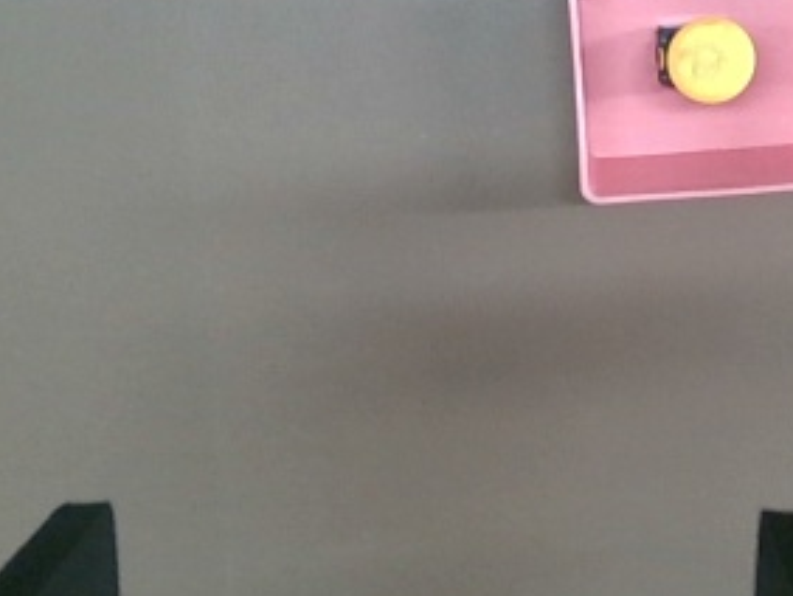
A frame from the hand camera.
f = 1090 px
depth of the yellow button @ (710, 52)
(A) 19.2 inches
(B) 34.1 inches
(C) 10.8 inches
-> (A)
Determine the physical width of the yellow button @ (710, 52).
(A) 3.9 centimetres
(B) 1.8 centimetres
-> (A)
